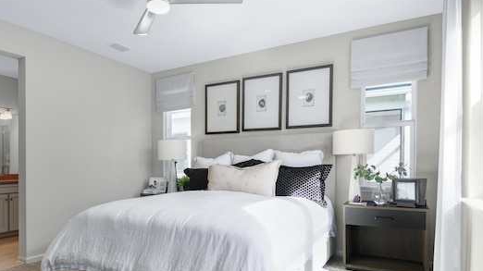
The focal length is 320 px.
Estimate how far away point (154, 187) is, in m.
4.891
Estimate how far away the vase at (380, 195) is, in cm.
322.1
